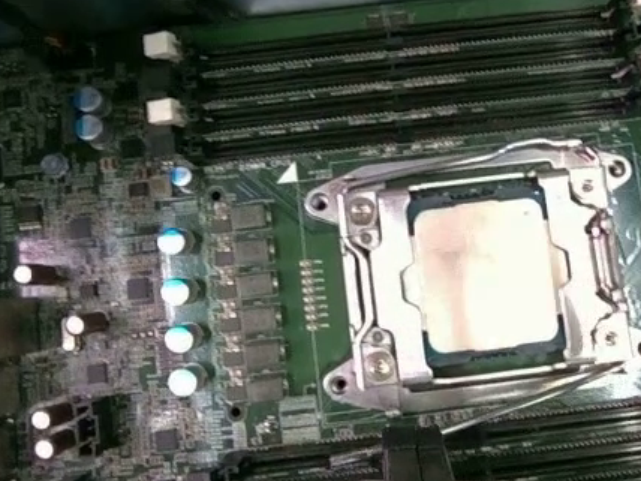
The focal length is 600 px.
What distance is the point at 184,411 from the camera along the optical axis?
0.606 feet

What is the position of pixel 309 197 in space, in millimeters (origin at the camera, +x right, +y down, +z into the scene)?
(-3, -13, 185)

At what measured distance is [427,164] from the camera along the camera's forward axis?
0.182 metres

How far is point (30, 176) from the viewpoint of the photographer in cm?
19.4

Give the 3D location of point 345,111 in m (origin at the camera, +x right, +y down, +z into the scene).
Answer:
(0.008, -0.040, 0.186)

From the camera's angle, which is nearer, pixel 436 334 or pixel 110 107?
pixel 436 334

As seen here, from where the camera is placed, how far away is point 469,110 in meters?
0.184

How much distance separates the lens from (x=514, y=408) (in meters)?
0.174

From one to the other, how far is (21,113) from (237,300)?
0.092 metres

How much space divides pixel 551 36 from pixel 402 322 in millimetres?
103

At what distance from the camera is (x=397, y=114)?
18.6 centimetres

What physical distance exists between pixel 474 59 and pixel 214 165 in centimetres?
8.8

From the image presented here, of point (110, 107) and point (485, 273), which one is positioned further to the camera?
point (110, 107)

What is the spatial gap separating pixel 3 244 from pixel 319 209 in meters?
0.099

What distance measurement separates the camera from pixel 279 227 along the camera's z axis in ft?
0.612

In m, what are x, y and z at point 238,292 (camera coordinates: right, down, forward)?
(-0.024, 0.015, 0.180)

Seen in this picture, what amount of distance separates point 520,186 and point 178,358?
0.116 meters

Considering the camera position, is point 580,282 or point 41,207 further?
point 41,207

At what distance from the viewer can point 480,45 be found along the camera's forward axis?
185mm

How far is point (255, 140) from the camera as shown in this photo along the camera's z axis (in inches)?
7.32

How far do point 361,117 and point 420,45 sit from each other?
30 mm
